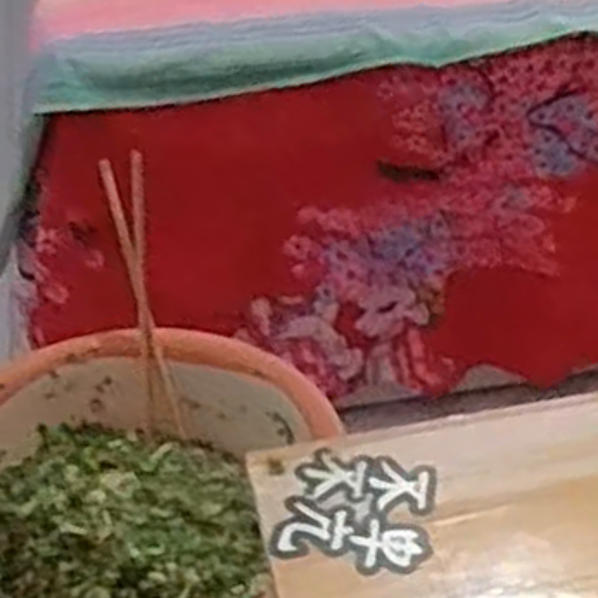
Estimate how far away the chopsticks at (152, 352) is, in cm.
86.6
